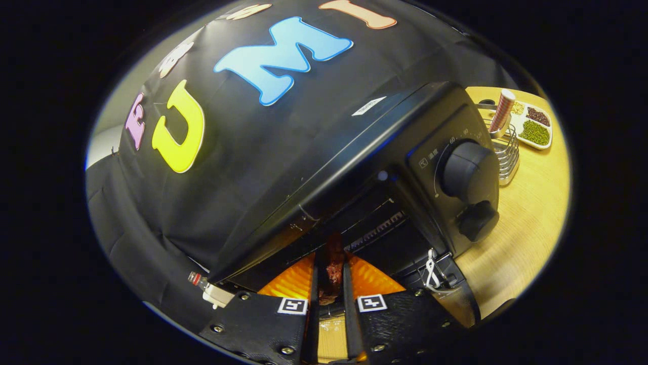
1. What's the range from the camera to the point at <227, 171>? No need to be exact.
Roughly 0.42 m
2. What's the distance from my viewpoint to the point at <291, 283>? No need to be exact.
Roughly 0.09 m
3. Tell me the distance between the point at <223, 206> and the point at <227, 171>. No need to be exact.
Roughly 0.15 m
